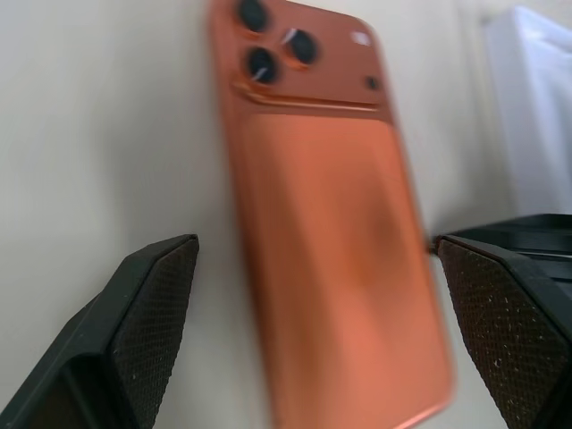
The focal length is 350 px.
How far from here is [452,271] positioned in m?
0.095

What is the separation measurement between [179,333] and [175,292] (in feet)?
0.034

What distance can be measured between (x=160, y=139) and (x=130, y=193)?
0.061 ft

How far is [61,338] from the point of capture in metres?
0.059

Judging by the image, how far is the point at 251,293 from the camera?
0.105 metres

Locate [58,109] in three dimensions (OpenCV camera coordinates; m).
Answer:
(-0.061, -0.028, 0.093)

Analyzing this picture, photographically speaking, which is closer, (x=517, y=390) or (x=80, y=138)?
(x=517, y=390)

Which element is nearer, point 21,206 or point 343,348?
point 21,206

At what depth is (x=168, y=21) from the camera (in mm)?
112

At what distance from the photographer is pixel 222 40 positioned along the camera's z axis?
0.109 m

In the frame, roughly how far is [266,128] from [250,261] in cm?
4.2

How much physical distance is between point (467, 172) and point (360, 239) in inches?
3.87

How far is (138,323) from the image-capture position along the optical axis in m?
0.063

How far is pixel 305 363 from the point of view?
0.100 metres

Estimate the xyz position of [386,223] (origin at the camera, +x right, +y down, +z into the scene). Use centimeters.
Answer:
(3.6, 0.3, 12.8)

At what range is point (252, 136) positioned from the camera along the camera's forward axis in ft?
0.352

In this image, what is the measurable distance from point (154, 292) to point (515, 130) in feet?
0.723

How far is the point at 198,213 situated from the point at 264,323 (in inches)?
1.46

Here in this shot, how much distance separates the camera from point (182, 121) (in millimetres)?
108

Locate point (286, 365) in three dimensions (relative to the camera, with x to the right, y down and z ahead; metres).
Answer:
(0.000, 0.042, 0.098)

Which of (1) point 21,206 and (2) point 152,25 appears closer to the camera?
(1) point 21,206
